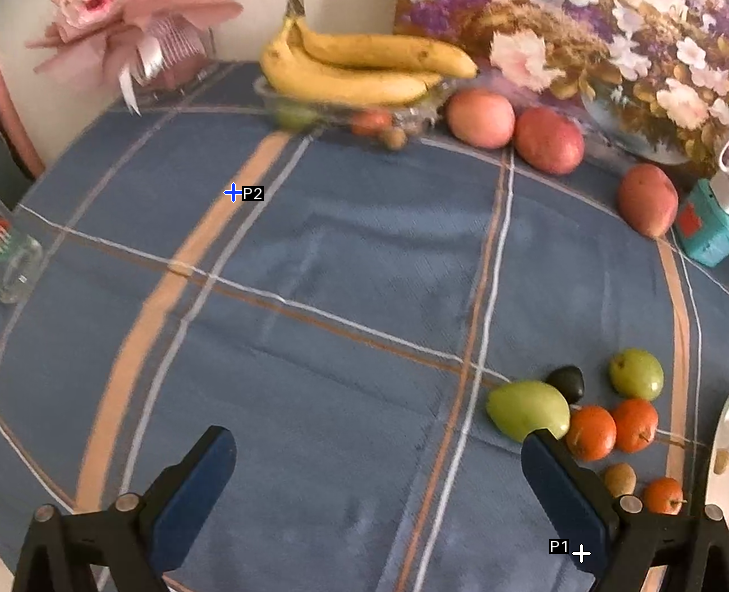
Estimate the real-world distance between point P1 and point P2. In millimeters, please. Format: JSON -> {"answer_mm": 330}
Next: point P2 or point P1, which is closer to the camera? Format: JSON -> {"answer": "point P1"}
